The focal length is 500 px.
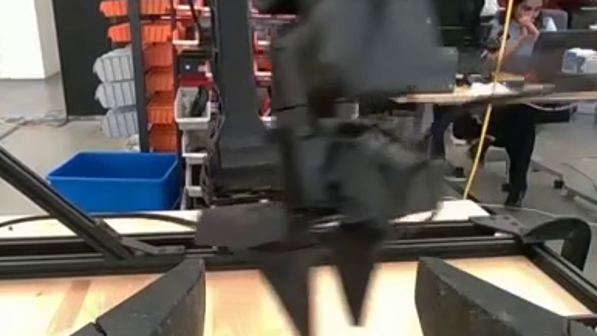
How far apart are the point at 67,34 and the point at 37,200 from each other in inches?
158.99

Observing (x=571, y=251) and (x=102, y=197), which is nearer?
(x=571, y=251)

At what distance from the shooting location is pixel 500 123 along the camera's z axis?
2.865 metres

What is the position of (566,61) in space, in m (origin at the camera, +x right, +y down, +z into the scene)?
(1.325, -0.526, 2.604)

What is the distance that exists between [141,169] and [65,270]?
6.046 feet

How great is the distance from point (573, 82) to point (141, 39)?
2.068m

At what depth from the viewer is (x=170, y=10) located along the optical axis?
2.381 metres

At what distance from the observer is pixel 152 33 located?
8.042 feet

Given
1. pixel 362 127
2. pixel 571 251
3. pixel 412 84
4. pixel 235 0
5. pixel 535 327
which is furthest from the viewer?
pixel 571 251

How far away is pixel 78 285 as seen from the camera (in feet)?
1.803

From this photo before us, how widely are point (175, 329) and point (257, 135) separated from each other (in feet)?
1.517

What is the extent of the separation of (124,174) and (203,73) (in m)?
0.620

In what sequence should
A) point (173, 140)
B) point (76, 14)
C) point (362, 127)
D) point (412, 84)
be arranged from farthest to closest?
1. point (76, 14)
2. point (173, 140)
3. point (362, 127)
4. point (412, 84)

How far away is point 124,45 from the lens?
2.589 metres

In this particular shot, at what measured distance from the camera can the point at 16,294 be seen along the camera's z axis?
0.524 meters

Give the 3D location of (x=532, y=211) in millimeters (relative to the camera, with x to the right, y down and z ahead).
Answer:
(1319, 250, 2920)

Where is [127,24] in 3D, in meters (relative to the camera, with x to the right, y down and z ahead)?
(-0.859, -0.718, 2.470)

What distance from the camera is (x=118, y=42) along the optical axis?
2.568 m

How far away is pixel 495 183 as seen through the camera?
3236mm

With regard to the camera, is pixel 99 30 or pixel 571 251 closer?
pixel 571 251

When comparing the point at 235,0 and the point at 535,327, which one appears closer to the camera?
the point at 535,327

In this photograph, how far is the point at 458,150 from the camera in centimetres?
353.0

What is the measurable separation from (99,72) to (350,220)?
2541mm
